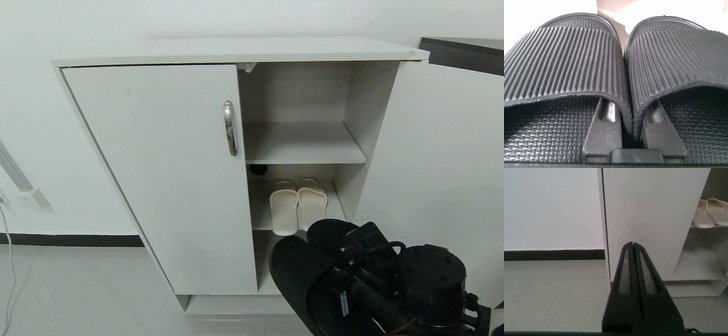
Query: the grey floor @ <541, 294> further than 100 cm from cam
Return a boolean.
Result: False
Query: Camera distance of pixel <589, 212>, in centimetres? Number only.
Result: 67.7
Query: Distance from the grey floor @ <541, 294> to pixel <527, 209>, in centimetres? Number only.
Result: 38.2
